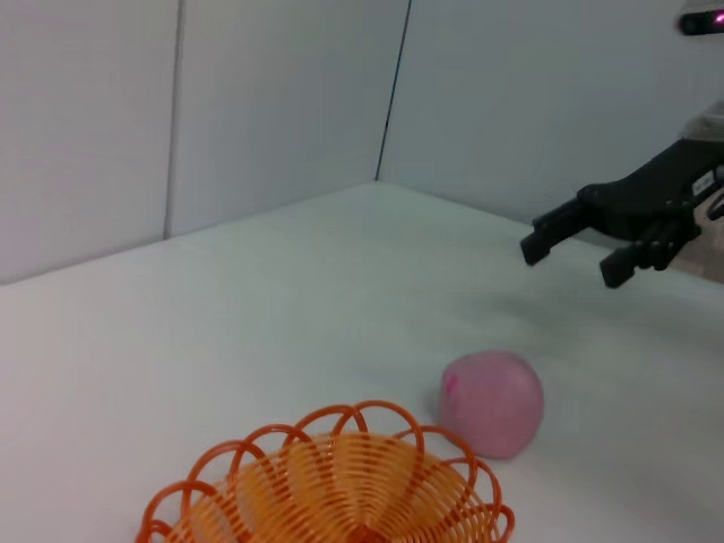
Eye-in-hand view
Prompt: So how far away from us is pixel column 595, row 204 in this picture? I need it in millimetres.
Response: 465 mm.

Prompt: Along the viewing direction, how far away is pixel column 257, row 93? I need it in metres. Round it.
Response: 0.64 m.

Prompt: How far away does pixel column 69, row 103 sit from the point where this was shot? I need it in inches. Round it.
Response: 19 in.

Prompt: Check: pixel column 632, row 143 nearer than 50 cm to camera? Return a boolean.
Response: False

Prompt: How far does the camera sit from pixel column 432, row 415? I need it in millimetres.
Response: 425 mm.

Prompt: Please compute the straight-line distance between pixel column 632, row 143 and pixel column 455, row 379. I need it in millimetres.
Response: 498 mm.

